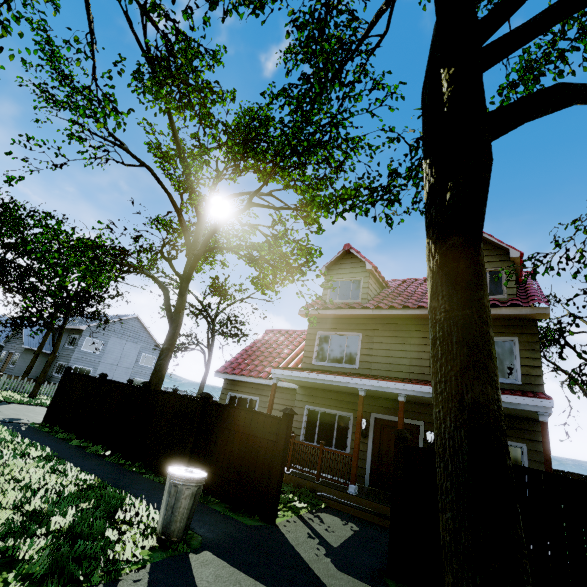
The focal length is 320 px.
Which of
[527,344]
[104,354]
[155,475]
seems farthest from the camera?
[104,354]

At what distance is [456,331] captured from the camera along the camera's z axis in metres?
2.90

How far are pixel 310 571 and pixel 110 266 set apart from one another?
543 inches

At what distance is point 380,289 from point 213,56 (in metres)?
11.2

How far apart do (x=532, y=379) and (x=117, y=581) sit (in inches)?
416

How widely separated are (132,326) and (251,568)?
38.9 meters

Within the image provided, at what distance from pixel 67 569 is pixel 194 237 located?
49.7ft

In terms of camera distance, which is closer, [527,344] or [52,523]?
[52,523]

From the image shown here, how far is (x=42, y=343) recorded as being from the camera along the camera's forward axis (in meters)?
25.3

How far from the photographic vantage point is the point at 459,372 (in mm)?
2767

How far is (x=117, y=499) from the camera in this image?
6284 millimetres

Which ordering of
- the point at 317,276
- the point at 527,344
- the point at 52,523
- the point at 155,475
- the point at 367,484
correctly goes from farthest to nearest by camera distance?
the point at 317,276 → the point at 367,484 → the point at 527,344 → the point at 155,475 → the point at 52,523

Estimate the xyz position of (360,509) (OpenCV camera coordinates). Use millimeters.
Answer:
(1694, 5459, 8269)

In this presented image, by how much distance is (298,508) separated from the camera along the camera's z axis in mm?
7802

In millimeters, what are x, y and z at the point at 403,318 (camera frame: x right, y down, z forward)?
(4106, 922, 12016)

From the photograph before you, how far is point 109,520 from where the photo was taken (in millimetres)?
5501

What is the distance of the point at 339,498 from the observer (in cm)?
897

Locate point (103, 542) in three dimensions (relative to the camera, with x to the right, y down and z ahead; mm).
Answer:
(-2787, 3645, 4771)

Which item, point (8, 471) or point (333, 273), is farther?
point (333, 273)

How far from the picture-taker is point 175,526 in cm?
508

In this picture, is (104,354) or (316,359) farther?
(104,354)

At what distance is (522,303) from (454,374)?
30.1 ft

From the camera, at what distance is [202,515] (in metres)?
6.48
